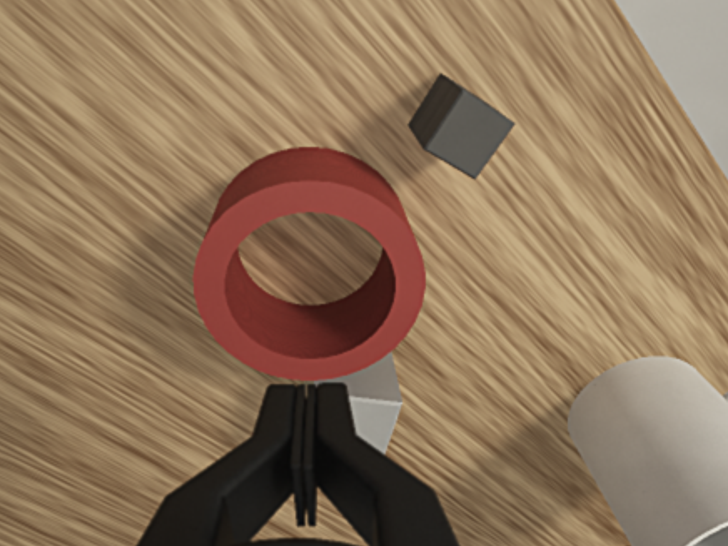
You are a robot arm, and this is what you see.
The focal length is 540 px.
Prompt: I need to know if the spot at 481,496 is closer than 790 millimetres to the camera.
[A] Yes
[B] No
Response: A

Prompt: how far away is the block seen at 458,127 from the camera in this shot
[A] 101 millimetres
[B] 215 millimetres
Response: B

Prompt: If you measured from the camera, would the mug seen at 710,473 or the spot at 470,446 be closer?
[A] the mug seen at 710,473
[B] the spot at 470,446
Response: A

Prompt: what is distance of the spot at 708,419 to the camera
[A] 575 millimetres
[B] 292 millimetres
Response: B

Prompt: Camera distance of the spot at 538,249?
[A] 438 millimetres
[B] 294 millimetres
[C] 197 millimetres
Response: B

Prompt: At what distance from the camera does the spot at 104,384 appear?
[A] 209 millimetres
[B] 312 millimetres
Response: B

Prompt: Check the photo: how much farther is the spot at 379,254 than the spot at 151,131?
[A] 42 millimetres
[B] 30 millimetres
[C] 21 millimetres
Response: A

